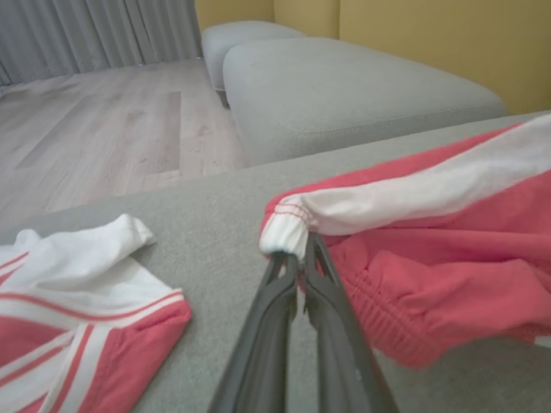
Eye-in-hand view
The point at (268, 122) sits 61.2cm from the camera.
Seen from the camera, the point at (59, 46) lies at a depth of 282.5cm.
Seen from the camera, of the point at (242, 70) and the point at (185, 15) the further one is the point at (185, 15).
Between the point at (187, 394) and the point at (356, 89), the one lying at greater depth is the point at (356, 89).
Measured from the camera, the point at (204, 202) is 29.2cm away.
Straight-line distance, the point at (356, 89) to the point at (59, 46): 340.3cm.
